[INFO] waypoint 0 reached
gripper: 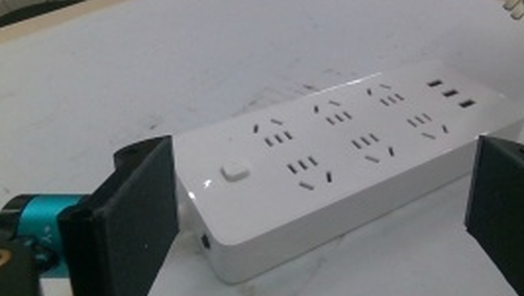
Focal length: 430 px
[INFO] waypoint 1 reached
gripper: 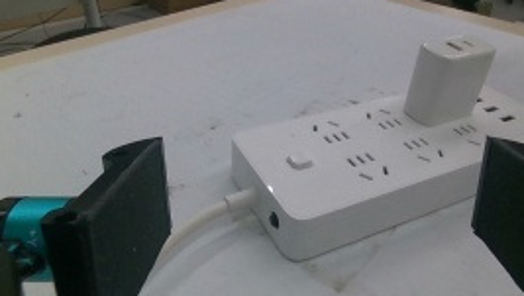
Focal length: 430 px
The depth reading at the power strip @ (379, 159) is 24.3 cm.
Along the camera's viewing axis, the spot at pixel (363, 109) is 29.2 cm out.
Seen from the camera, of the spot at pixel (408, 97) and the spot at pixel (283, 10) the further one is the spot at pixel (283, 10).
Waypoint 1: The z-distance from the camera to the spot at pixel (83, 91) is 36.7 cm.
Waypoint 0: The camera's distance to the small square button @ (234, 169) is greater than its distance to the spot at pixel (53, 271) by 13.8 cm.
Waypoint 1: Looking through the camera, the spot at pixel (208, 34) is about 48.7 cm away.
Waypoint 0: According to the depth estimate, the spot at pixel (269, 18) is 44.5 cm from the camera.
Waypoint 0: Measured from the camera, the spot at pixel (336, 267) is 20.8 cm away.
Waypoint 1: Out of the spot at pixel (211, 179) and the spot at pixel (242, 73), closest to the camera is the spot at pixel (211, 179).
